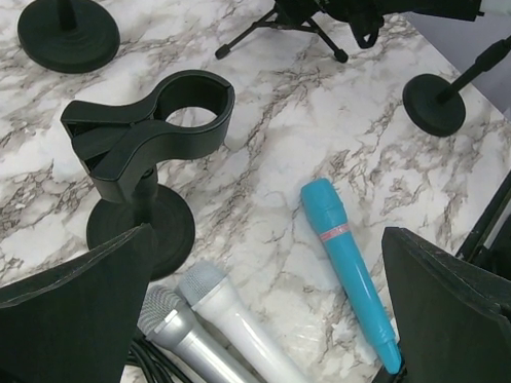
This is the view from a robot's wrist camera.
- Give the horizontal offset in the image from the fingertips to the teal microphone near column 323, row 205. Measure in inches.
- Roughly 1.9 inches right.
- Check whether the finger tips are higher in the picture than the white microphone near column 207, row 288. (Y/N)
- Y.
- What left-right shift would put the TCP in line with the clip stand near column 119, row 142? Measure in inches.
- From here, 3.4 inches left.
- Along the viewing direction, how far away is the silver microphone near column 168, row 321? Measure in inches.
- About 14.4 inches.
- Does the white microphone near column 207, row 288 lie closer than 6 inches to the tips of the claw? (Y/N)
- N
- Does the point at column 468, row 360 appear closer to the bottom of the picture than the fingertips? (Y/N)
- Y.
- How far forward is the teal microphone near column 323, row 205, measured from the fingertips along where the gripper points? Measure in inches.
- Still 8.1 inches.
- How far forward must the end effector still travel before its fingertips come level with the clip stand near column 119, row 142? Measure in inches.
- Close to 3.1 inches.
